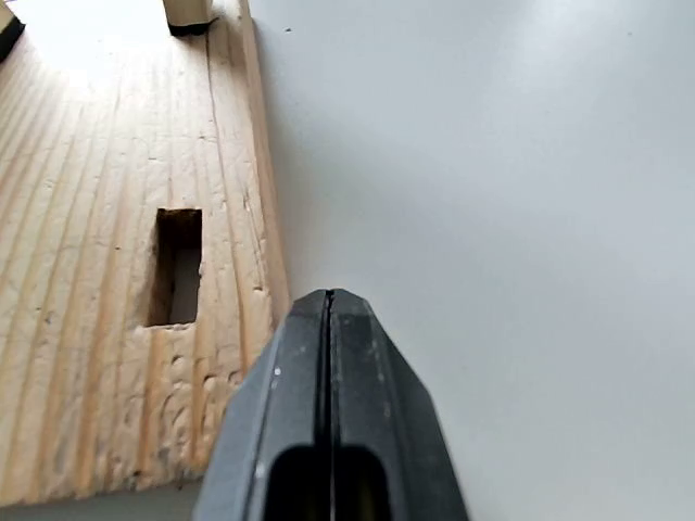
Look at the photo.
the spot at pixel (87,312) depth ... 3.5 inches
the spot at pixel (166,299) z-depth ... 3.9 inches
proximity winner the spot at pixel (187,143) vs the spot at pixel (109,379) ... the spot at pixel (109,379)
the spot at pixel (192,466) depth ... 2.8 inches
